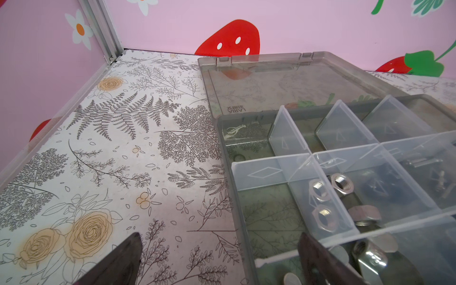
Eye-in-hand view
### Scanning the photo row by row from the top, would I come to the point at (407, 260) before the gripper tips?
No.

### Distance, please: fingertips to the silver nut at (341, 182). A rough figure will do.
About 0.15 m from the silver nut at (341, 182).

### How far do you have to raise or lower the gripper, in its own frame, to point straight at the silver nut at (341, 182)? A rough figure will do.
It's 0.02 m down.

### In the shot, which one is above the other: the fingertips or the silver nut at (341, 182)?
The silver nut at (341, 182) appears above the fingertips in the shot.

